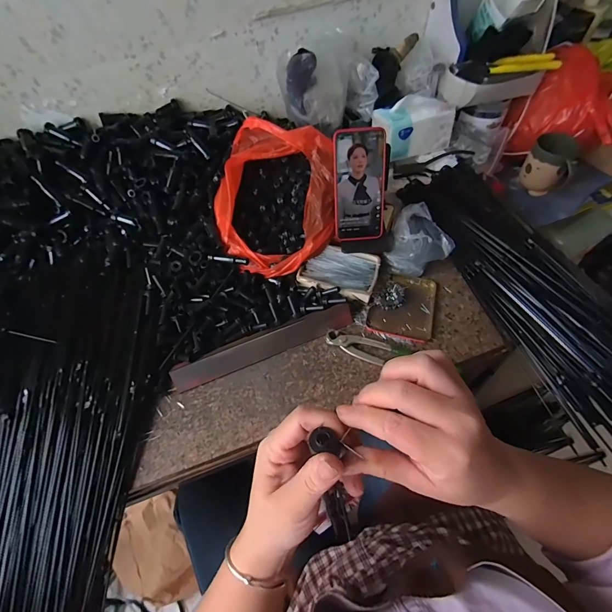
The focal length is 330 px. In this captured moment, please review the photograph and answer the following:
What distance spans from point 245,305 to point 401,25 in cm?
70.6

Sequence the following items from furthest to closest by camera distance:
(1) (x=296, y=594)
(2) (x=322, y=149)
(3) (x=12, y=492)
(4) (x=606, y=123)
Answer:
(4) (x=606, y=123) > (2) (x=322, y=149) > (1) (x=296, y=594) > (3) (x=12, y=492)

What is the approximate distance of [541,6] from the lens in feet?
2.12

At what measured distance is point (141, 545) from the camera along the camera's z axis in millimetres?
861

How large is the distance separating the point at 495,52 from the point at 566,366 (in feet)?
2.18

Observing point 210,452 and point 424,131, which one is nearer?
point 210,452

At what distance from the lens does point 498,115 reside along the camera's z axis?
73.6 cm

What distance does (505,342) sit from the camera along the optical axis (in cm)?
51.3

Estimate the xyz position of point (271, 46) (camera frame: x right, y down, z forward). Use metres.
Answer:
(-0.069, -0.519, 0.658)

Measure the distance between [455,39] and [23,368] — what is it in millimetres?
956

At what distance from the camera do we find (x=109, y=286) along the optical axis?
52.7 cm

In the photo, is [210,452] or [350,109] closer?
[210,452]

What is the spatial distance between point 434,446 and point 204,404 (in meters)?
0.37

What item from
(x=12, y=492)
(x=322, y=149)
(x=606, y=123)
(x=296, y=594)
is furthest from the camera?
(x=606, y=123)

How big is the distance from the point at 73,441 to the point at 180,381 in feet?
0.47

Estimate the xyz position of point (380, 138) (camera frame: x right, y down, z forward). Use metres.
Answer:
(0.109, -0.246, 0.483)

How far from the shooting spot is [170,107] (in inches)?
26.51

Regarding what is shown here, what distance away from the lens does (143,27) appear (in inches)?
22.62

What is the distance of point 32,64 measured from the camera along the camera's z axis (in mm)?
565

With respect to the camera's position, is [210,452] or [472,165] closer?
[210,452]

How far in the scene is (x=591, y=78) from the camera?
0.67 meters

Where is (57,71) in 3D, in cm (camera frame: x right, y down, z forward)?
(-44.0, -41.6, 58.3)

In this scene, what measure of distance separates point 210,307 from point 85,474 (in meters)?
0.27
